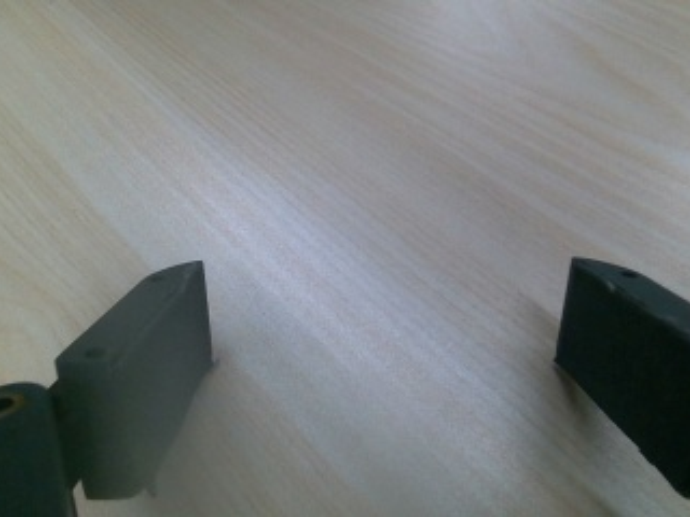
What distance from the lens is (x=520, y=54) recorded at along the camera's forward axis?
15.1 cm

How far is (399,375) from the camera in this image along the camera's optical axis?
100mm

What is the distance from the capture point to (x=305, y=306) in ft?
0.356

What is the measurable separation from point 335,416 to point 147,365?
0.043m

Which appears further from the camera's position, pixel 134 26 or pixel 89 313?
pixel 134 26

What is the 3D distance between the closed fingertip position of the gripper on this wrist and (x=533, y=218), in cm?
4.4

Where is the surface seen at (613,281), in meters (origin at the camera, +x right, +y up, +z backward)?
(0.044, -0.004, -0.076)

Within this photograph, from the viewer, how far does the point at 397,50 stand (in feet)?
0.499

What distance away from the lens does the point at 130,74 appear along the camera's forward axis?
148mm

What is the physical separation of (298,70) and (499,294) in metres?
0.093

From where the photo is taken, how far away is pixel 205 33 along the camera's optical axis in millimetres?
157

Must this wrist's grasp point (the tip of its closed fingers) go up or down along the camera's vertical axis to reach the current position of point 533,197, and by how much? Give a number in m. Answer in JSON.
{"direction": "up", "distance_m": 0.023}

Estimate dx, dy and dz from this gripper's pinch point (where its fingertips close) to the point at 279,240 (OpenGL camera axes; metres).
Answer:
(-0.025, 0.011, -0.005)

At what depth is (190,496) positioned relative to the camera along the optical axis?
89 millimetres

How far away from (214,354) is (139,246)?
36 millimetres

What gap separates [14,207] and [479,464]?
130 millimetres

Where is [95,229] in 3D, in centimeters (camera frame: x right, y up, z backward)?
(-6.4, 0.7, -11.9)

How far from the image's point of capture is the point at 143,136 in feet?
0.442

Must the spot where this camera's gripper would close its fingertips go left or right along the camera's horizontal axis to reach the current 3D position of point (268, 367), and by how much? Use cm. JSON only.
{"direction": "left", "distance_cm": 2.5}

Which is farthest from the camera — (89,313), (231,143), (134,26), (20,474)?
(134,26)

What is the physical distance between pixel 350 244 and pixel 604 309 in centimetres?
5.8

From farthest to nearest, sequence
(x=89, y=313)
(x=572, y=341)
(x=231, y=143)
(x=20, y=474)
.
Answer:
1. (x=231, y=143)
2. (x=89, y=313)
3. (x=572, y=341)
4. (x=20, y=474)

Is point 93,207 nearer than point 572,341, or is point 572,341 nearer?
point 572,341

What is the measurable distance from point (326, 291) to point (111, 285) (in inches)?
2.04

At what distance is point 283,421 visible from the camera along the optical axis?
0.096 meters

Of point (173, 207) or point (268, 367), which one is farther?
point (173, 207)

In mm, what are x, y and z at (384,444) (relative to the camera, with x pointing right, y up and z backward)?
(8, -37, -94)
